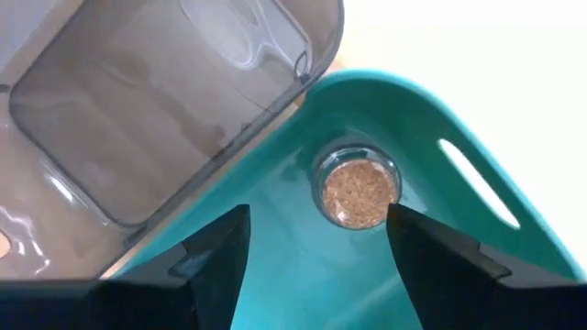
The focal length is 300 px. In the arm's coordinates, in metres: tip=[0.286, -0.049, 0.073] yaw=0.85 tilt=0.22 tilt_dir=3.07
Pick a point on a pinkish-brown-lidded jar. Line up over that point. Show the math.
Pinkish-brown-lidded jar: at (357, 193)
Where the gripper would land: (324, 203)
Error right in the image ≈ 0.014 m
Error up in the image ≈ 0.004 m
Image right, in the arm's axes = (cos(yaw), sin(yaw)) = (cos(0.85), sin(0.85)) = (0.660, 0.751)
Image up, in the arm's axes = (-sin(yaw), cos(yaw)) = (-0.751, 0.660)
Move = error right × image right + error up × image up = 0.014 × (0.660, 0.751) + 0.004 × (-0.751, 0.660) = (0.006, 0.013) m
New position = tip + move = (0.286, -0.049) + (0.006, 0.013) = (0.292, -0.036) m
Distance to move = √(0.006² + 0.013²) = 0.014 m
Lined up before the move (within 0.02 m)? 0.014 < 0.02, so yes
